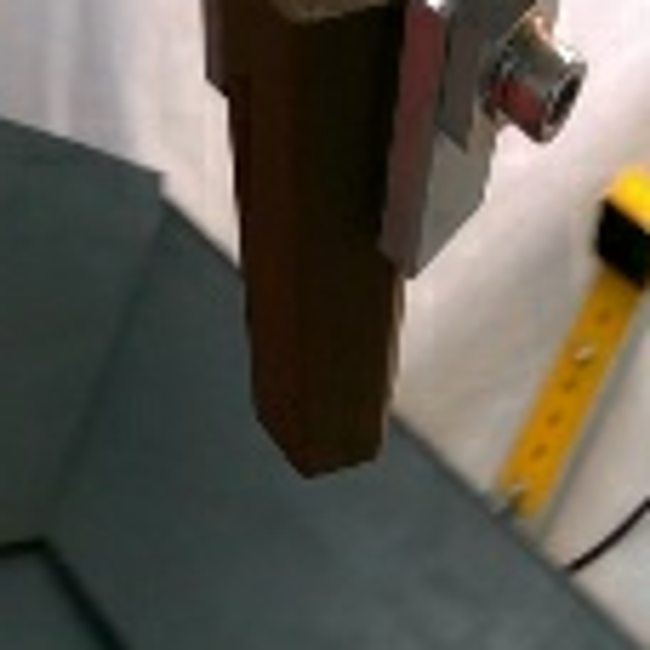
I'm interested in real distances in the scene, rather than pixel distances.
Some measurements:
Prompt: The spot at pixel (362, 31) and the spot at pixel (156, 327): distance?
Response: around 0.532 metres

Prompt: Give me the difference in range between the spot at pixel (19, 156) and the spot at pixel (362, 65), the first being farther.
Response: around 0.454 metres

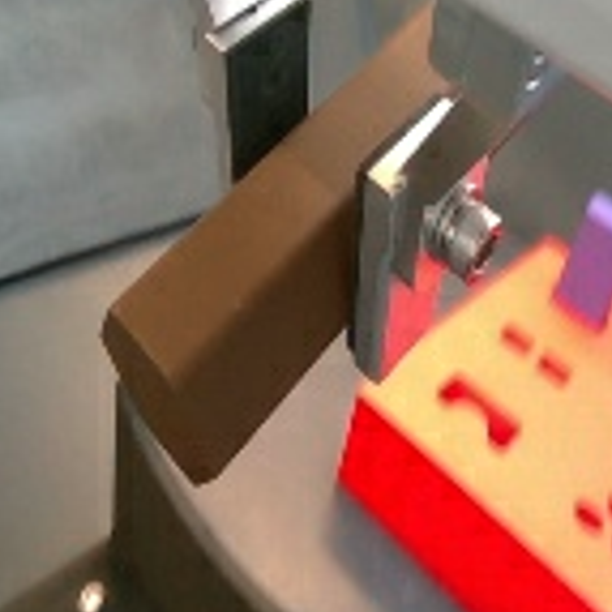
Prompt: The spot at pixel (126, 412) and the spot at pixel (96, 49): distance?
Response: around 0.276 metres

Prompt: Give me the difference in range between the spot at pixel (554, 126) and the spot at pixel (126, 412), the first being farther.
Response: around 0.309 metres

